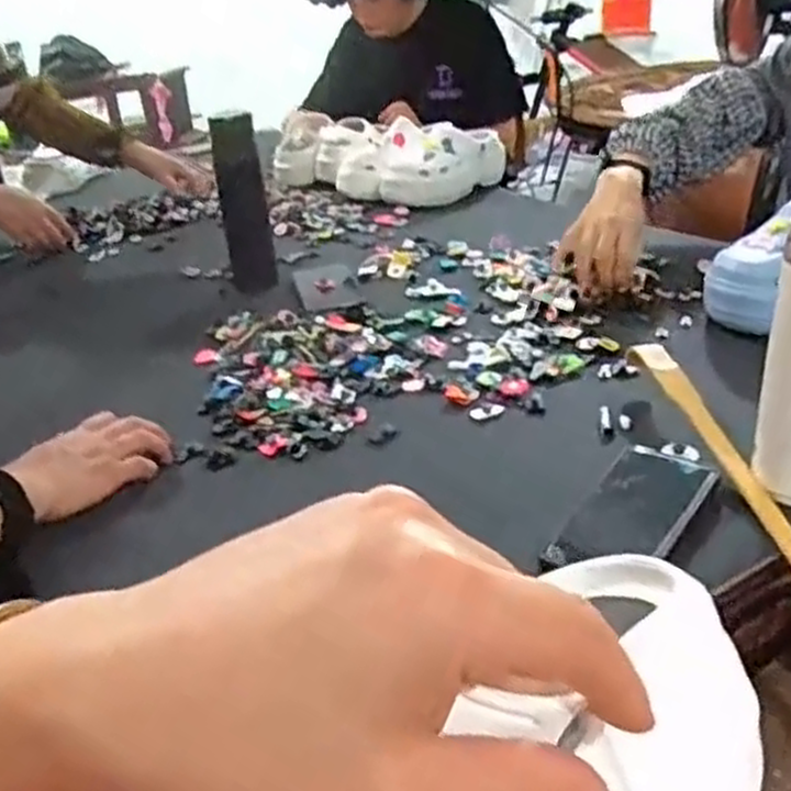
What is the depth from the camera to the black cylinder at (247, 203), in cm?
119.1
